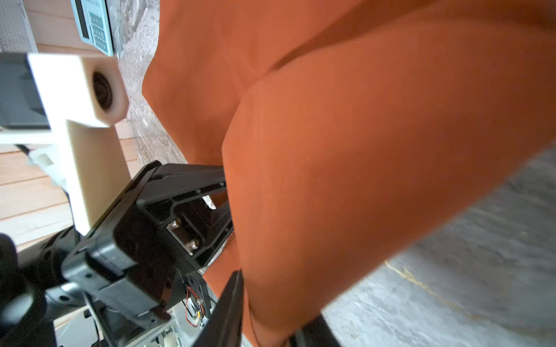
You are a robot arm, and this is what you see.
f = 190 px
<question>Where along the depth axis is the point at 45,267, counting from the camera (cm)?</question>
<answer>It's about 12.2 centimetres away.</answer>
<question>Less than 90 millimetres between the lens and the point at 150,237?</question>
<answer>no</answer>
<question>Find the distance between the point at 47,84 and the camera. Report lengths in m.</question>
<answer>About 0.093 metres.</answer>
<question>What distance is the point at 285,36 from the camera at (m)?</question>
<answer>Roughly 0.102 metres.</answer>
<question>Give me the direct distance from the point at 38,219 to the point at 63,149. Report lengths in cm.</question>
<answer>I'd say 59.6 centimetres.</answer>
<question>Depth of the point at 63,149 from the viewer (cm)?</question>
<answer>Roughly 10.3 centimetres.</answer>
